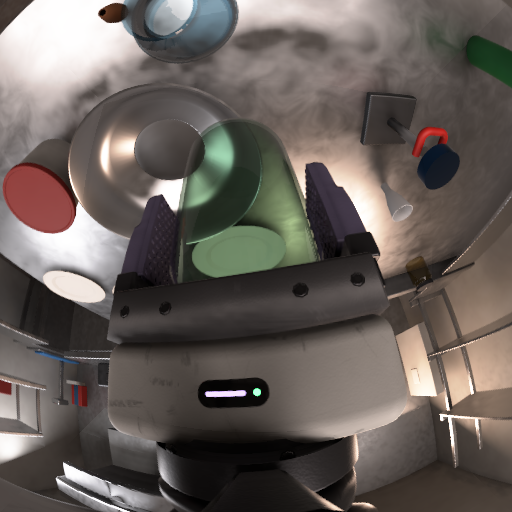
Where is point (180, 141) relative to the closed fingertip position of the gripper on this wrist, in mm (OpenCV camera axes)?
(-101, -137, 162)

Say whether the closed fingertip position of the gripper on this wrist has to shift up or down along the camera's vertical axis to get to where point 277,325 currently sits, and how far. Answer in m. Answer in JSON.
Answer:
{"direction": "down", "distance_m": 0.051}

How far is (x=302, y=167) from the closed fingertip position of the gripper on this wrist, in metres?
0.293

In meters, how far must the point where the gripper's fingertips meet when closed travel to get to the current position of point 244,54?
0.231

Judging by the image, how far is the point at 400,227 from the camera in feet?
1.925

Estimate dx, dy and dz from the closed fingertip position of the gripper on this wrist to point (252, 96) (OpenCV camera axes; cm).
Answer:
(0.5, -18.7, 12.7)

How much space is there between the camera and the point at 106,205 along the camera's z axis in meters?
0.292

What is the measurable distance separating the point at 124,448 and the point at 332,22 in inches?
136.33

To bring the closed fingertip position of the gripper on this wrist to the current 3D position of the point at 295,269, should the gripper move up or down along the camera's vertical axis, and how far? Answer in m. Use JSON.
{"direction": "down", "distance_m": 0.036}

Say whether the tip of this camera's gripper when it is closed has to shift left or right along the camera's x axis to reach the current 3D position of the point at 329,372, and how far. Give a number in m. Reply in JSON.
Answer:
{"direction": "right", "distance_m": 0.029}

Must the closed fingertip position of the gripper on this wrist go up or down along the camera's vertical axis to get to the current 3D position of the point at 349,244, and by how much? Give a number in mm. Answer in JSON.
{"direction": "down", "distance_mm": 27}

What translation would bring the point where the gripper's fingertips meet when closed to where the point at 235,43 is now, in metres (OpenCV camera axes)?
(-0.015, -0.227, 0.058)

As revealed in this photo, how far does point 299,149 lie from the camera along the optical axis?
1.118 feet

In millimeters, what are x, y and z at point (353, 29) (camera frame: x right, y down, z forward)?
(128, -298, 166)

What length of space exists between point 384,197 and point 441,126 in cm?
22.5

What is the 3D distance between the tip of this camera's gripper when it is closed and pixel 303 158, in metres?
0.283

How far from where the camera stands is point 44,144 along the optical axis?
0.661 feet

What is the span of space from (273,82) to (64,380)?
3842 millimetres

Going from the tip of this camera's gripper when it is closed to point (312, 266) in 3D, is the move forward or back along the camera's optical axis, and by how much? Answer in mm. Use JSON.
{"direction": "back", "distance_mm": 60}

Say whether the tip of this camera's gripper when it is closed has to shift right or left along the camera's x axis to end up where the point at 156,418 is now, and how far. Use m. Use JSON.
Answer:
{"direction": "left", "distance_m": 0.018}
